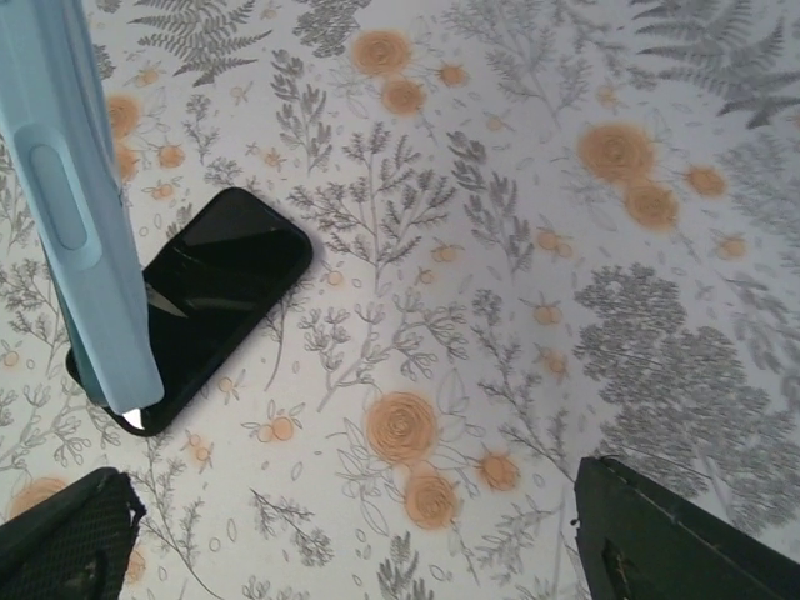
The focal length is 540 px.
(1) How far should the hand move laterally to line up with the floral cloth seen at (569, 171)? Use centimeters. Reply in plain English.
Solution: To be in line with the floral cloth, the fingertips should slide 13.0 centimeters to the right.
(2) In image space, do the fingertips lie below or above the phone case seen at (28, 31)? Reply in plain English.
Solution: The fingertips appear below the phone case seen at (28, 31) in the frame.
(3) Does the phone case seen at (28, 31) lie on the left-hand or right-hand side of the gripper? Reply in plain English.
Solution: With the gripper as reference, the phone case seen at (28, 31) sits to the left.
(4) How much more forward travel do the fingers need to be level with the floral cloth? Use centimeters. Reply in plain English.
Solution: The axial distance from the jaws to the floral cloth is 27.2 centimeters.
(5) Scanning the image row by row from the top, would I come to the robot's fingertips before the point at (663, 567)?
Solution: Yes.
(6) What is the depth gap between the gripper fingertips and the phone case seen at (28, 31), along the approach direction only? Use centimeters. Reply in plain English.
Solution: Looking down the gripper's axis, the fingertips are behind the phone case seen at (28, 31) by 2.4 centimeters.
